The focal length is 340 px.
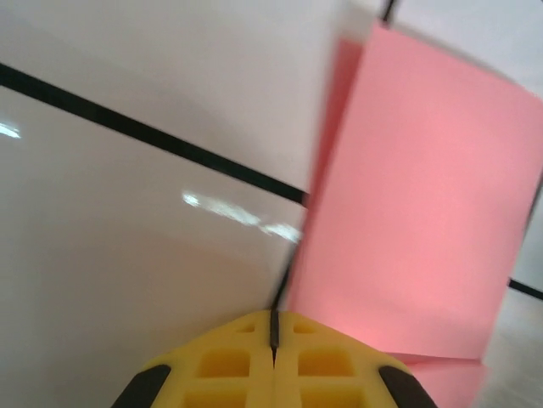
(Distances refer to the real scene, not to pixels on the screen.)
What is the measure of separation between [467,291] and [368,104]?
0.282 feet

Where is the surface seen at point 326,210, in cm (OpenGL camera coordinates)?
(1.6, -0.1, -9.7)

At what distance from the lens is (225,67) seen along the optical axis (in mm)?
79

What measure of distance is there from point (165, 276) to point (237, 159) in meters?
0.034

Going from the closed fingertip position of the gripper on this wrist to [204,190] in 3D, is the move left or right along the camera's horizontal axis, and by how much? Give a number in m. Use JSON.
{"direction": "left", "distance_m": 0.017}

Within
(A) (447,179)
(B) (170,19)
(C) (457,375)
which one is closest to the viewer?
(B) (170,19)

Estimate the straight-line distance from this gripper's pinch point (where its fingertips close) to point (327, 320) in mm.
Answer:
19

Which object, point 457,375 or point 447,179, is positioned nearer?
point 447,179

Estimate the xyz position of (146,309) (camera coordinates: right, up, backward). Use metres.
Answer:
(-0.030, -0.025, -0.081)

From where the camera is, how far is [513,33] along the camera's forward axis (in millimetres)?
116

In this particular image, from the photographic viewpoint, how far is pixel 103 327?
0.078 m

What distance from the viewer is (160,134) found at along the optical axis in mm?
76

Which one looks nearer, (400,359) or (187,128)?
(187,128)

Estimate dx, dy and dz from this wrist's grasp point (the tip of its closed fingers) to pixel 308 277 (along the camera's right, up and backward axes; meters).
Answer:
(0.010, 0.013, -0.005)

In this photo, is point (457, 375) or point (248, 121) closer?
point (248, 121)

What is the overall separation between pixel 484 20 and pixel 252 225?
0.103m

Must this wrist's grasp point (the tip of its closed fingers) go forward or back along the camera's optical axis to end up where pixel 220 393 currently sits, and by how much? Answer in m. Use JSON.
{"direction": "back", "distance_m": 0.035}

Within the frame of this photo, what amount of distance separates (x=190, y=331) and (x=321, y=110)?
0.223 ft

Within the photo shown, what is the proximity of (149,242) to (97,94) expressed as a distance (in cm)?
3.4

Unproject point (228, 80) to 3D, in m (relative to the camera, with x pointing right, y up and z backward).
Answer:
(-0.010, 0.030, -0.080)

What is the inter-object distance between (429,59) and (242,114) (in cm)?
6.4

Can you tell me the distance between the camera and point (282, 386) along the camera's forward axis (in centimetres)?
5.9

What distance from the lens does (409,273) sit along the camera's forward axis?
11.5cm

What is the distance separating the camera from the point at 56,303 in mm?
73

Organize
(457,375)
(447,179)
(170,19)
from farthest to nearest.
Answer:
(457,375) → (447,179) → (170,19)

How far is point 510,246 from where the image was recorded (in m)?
0.136

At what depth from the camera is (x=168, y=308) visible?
8.3cm
